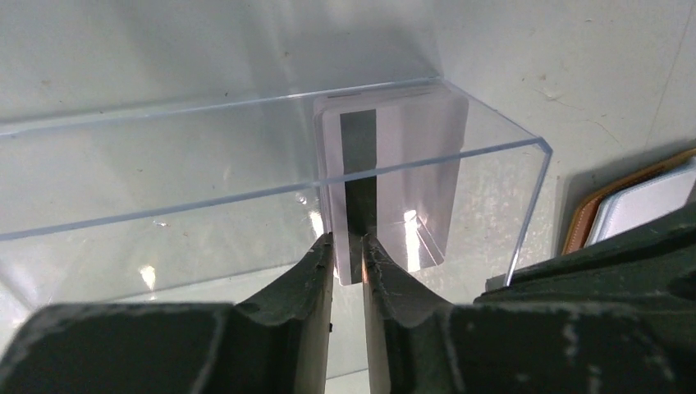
Question: Looking at this photo, what's the depth of the surface at [670, 121]? No need to be exact.
Answer: Looking through the camera, the surface at [670, 121] is about 19 centimeters away.

Question: Let me know the depth of the surface at [141, 35]. No need to be exact.
Answer: Along the camera's viewing axis, the surface at [141, 35] is 11 centimeters out.

Question: For this image, determine the depth of the surface at [256, 273]. No need to be exact.
Answer: The distance from the camera to the surface at [256, 273] is 18 centimeters.

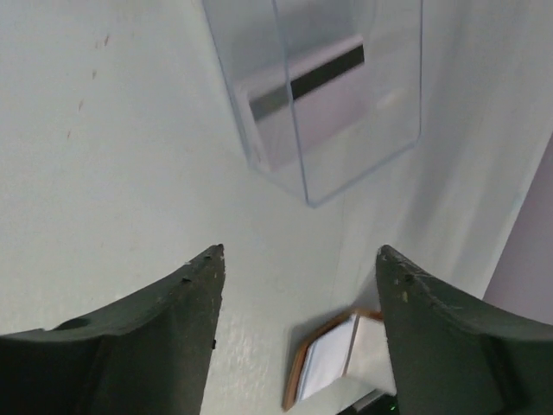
Question: Looking at this photo, what's the depth of the surface at [161, 391]? No need to be exact.
Answer: Looking through the camera, the surface at [161, 391] is about 9 centimeters away.

Question: Let me know the depth of the surface at [15, 127]. No need to be exact.
Answer: Along the camera's viewing axis, the surface at [15, 127] is 17 centimeters out.

Question: For this image, determine the depth of the surface at [456, 255]. No need to be exact.
Answer: The distance from the camera to the surface at [456, 255] is 51 centimeters.

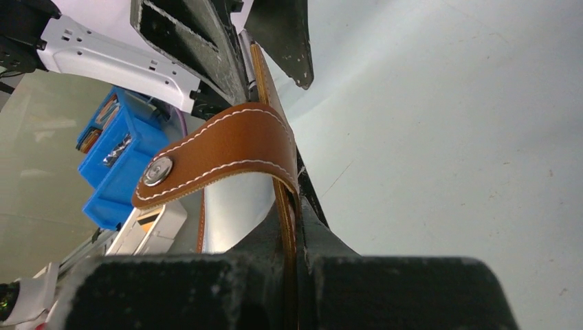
Question: Looking at this photo, what's the depth of the surface at [394, 122]? No need to be exact.
Answer: Looking through the camera, the surface at [394, 122] is about 41 centimeters away.

Question: Let me know the depth of the surface at [26, 24]. No need to be exact.
Answer: Along the camera's viewing axis, the surface at [26, 24] is 36 centimeters out.

Question: For this image, determine the depth of the surface at [416, 63]. No need to be exact.
Answer: The distance from the camera to the surface at [416, 63] is 42 centimeters.

